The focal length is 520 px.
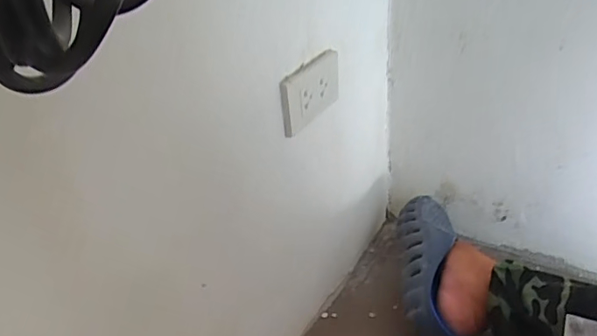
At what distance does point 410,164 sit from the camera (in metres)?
1.028

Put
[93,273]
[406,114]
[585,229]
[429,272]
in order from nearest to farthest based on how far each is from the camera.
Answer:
[93,273] → [429,272] → [585,229] → [406,114]

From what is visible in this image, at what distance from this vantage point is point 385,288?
88.3 cm

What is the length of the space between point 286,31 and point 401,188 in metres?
0.500

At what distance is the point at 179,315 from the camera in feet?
2.067

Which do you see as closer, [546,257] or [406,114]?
[546,257]

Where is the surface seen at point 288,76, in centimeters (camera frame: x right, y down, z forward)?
(-1.2, -10.6, 59.8)

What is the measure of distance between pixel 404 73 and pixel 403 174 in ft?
0.680

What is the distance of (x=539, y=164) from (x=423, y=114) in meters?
0.247

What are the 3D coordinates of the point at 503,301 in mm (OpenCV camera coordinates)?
(266, 173, 669)

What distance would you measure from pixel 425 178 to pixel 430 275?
0.344m

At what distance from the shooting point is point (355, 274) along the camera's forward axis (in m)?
0.896

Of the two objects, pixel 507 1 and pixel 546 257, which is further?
pixel 546 257

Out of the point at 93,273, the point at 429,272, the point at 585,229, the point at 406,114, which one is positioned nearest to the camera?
the point at 93,273

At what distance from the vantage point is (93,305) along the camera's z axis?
1.885 feet

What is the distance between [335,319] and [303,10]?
48.2 cm

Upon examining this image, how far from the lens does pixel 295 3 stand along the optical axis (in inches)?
21.09

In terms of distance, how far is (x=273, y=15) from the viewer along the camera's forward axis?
580 millimetres

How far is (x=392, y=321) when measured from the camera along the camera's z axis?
81.4 cm

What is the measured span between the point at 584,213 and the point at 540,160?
109 mm

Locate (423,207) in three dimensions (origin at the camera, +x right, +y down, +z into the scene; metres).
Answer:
(0.213, 0.068, 0.883)

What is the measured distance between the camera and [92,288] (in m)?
0.570

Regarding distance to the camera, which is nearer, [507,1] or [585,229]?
[507,1]
